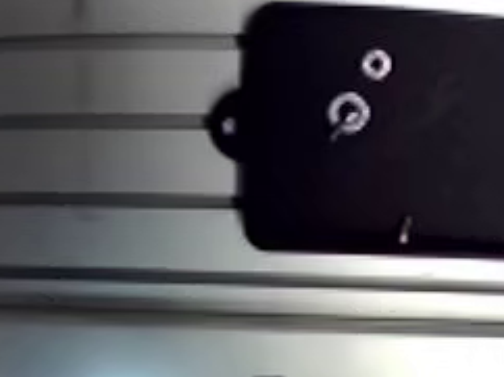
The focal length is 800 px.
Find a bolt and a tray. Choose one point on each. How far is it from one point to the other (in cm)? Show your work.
Bolt: at (348, 113), depth ≈ 46.7 cm
Tray: at (482, 194), depth ≈ 49.1 cm
Offset in the image plane ≈ 9.5 cm
Depth offset = 49.1 - 46.7 = 2.4 cm
Total distance = √(offset in the image plane² + depth offset²) = √(9.5² + 2.4²) = 9.8 cm
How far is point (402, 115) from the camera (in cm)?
47.1
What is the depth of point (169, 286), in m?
0.509
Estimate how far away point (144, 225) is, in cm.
49.3
